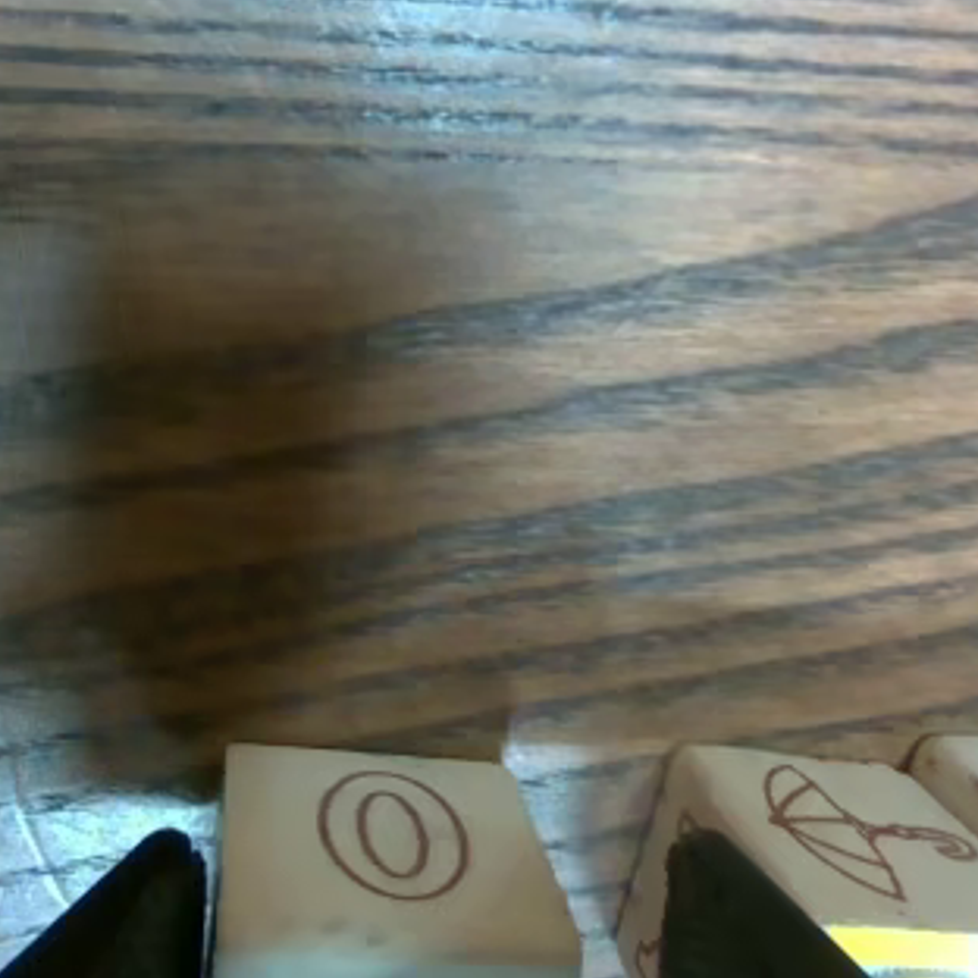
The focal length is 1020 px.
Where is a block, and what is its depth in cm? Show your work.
Position in the image: (399, 954)
Endpoints: (217, 916), (576, 946)
Apparent size = sqrt((576 - 217)**2 + (946 - 916)**2) = 360 px
Physical size ~ 2.9 cm
Depth = focal length * physical size / apparent size = 1020 * 2.9 / 360 = 8.2 cm
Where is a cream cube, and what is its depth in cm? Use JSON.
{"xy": [963, 945], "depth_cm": 8.8}
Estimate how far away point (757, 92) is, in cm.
9.2
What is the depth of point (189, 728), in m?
0.105
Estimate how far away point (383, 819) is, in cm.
9.5
